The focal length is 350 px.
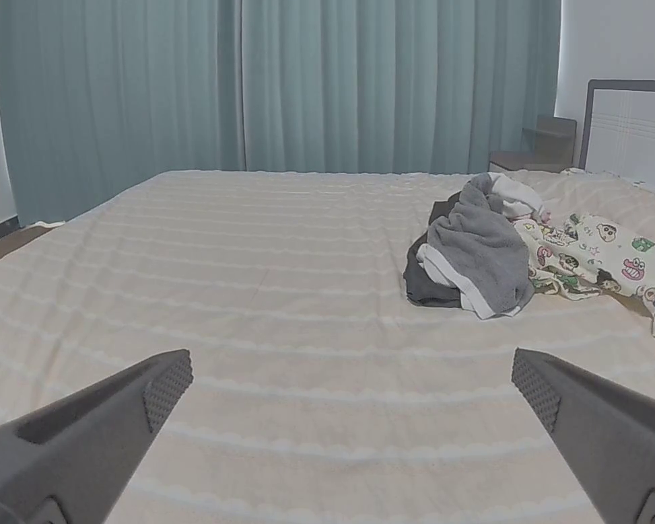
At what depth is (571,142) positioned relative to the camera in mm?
1383

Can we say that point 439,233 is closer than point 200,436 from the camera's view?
No

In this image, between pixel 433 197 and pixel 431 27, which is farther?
pixel 431 27

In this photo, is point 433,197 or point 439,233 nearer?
point 439,233

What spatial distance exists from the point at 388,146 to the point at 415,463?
1.555 m

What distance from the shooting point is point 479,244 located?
1.963 feet

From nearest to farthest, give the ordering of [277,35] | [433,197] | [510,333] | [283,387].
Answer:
1. [283,387]
2. [510,333]
3. [433,197]
4. [277,35]

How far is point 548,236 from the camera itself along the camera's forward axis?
0.631 meters

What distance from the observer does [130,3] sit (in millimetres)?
1335

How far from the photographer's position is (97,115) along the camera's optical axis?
163.5 centimetres

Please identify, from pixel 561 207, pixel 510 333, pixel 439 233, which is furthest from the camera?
pixel 561 207

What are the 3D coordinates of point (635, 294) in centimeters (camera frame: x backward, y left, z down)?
(-49.4, -54.0, 8.7)

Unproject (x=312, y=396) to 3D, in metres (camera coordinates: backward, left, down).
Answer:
(-0.427, 0.020, 0.165)

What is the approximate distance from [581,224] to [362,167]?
1.222 meters

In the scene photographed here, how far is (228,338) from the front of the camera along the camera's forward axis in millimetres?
521

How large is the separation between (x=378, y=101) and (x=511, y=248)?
1242 mm

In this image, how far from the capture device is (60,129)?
167.6cm

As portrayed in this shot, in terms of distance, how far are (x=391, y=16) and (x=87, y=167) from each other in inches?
74.71

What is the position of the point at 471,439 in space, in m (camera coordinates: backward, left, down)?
(-0.356, -0.152, 0.201)

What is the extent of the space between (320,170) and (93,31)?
1.481m

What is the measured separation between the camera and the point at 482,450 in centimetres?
34.1

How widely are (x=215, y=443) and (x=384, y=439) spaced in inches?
7.03

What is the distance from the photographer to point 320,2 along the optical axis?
133.3 cm
